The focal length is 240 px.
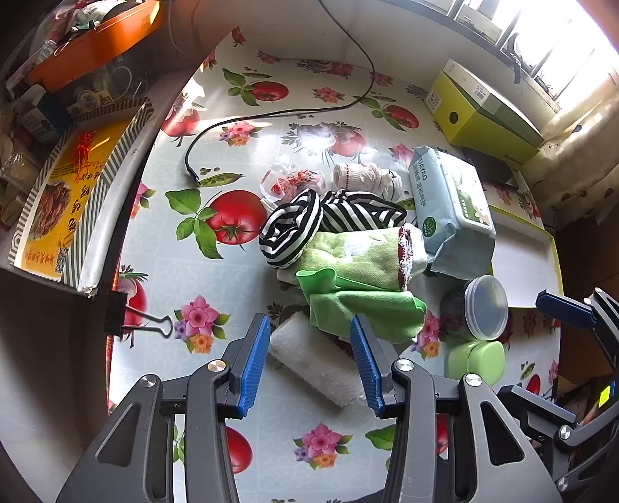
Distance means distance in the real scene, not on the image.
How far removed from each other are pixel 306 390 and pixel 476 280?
20.8 centimetres

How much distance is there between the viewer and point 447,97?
0.325m

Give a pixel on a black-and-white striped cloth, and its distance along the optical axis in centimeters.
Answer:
[310, 221], 19.4 centimeters

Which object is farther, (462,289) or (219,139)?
(219,139)

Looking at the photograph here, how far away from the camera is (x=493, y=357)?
0.580ft

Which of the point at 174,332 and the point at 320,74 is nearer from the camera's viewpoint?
the point at 174,332

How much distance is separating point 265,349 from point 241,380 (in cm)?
3.5

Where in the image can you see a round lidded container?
(484,306)

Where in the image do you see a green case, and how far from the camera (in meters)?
[476, 360], 0.180 meters

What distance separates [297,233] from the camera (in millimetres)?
188

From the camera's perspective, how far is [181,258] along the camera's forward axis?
22.9cm

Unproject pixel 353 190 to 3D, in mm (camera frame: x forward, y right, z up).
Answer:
(246, 49, 75)

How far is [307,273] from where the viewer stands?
0.178 m

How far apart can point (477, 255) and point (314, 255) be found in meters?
0.199

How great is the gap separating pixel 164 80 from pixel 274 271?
50.8cm

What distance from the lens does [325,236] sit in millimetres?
215

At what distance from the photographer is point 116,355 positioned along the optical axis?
0.183 m

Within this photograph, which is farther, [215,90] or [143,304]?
[215,90]

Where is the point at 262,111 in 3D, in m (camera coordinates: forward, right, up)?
(0.312, -0.070, 0.228)

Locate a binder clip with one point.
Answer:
(135, 317)

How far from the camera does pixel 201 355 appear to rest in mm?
203

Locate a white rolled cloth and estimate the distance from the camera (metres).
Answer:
(317, 360), 0.195 metres

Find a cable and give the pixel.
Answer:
[271,114]
